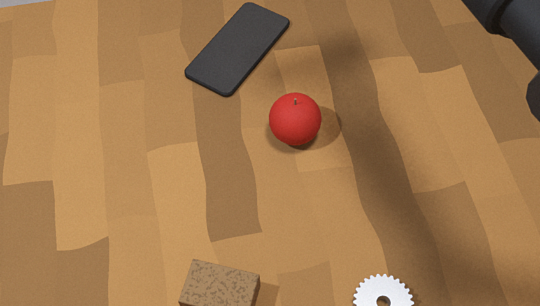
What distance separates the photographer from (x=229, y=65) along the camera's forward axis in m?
0.81

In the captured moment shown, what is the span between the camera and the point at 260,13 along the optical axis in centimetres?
85.4

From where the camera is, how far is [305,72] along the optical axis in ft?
2.65

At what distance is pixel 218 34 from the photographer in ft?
2.74

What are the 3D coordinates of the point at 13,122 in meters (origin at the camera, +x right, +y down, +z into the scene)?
(-0.323, -0.038, 0.775)

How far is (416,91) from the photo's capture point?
0.79 m

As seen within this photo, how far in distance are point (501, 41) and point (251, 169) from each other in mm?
386

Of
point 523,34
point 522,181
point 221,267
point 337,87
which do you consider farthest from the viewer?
point 337,87

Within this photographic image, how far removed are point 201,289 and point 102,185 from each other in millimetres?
195

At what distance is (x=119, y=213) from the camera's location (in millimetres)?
704

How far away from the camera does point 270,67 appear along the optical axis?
32.01 inches

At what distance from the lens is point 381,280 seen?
0.64m

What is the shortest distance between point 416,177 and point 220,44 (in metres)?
0.31

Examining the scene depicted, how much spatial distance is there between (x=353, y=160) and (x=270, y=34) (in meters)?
0.22

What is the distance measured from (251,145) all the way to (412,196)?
7.88 inches

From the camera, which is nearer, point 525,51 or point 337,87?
point 525,51

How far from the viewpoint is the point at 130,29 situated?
2.805 ft

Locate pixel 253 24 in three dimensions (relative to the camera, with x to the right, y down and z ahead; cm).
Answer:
(-2.2, -17.6, 84.3)

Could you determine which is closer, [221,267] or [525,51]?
[525,51]

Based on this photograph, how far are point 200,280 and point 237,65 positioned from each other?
1.005 ft

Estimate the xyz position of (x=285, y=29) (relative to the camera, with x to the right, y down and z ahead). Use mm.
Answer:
(21, -169, 842)

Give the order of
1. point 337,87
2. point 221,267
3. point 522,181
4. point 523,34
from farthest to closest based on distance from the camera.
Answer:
point 337,87, point 522,181, point 221,267, point 523,34

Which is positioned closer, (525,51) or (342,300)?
(525,51)
